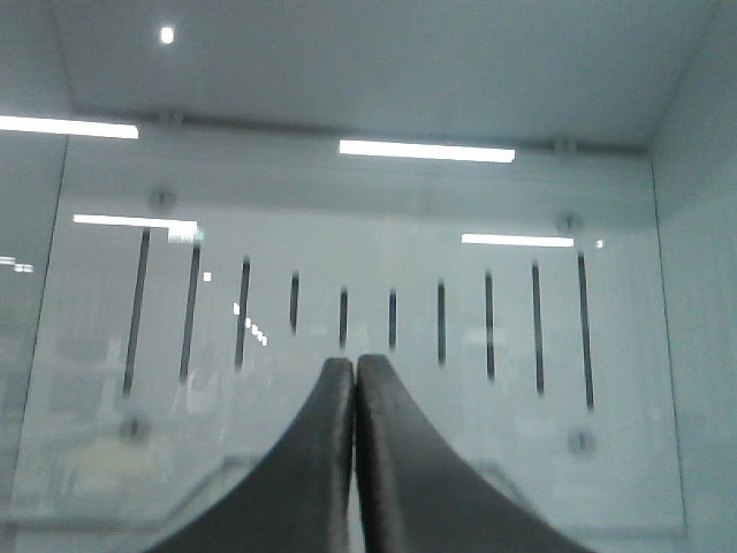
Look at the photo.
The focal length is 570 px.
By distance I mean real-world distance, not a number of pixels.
[request] Report the point-to-point distance between the spot at pixel (172,230) and the spot at pixel (503,345).
[reply] approx. 0.75 m
[request] In this photo, does the spot at pixel (243,384) lie less than 0.84 m from the point the shot was taken from? Yes or no?
[reply] no
[request] Please report the distance between the lens and the spot at pixel (724,288).
[reply] approx. 1.10 m
[request] What's the z-distance of the spot at pixel (234,90) from the camera?
[reply] approx. 1.13 m
